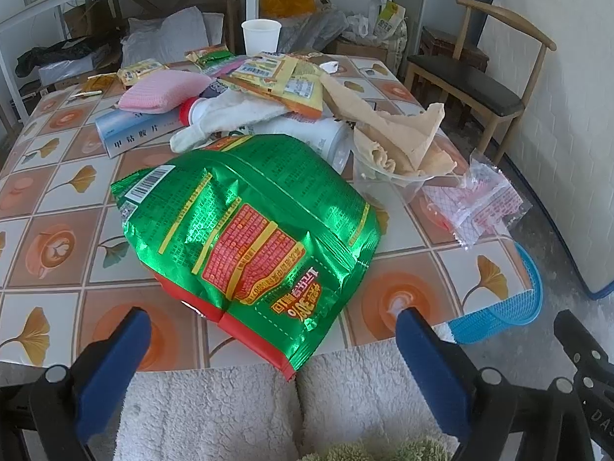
In reality, the green wrapper is 16.6 centimeters wide.
The camera is separated from the pink snack bag near (x=159, y=91) by 32.0 centimeters.
In camera coordinates, the white paper cup near (x=260, y=33) has a depth of 46.2 centimeters.
